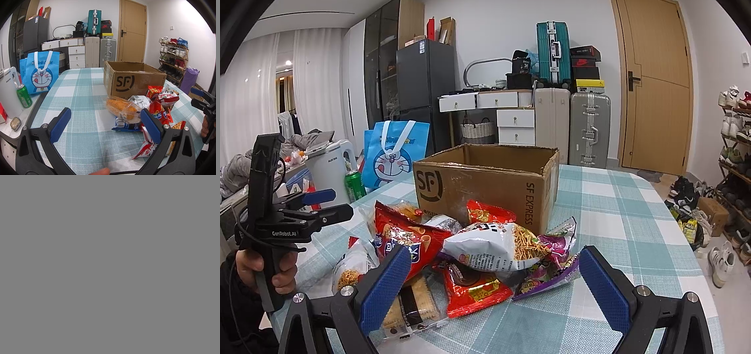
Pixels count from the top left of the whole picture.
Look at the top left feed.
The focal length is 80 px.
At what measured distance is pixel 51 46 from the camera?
1387mm

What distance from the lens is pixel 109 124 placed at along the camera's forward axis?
204 millimetres

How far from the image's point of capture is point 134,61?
2567mm

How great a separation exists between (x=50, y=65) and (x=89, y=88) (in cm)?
32.4

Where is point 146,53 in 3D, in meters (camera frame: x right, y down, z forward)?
(1.422, -1.084, 2.502)

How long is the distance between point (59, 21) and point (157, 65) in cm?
304.1

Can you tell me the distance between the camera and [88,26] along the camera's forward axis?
1427 mm

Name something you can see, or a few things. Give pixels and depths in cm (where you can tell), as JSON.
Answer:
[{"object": "checked table", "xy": [80, 94], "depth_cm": 31.8}, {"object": "green can", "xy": [24, 96]}, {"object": "blue Doraemon bag", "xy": [40, 75], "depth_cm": 38.7}, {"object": "white kettle", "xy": [8, 92]}, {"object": "clear bread pack", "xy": [121, 109]}, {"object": "shoe rack", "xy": [174, 57], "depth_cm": 129.6}]

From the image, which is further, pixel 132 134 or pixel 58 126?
pixel 132 134

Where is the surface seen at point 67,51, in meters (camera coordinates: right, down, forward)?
(-0.941, -0.818, 1.774)

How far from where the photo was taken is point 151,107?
155 millimetres

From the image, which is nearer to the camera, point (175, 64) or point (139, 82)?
point (139, 82)

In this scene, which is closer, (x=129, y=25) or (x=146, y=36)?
(x=129, y=25)

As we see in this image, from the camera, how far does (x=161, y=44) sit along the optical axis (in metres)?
1.516

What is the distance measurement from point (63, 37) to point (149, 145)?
2.124 meters

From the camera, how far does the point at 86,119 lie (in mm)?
215

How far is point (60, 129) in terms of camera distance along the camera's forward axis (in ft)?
0.233

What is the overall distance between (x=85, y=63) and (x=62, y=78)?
4.719 feet
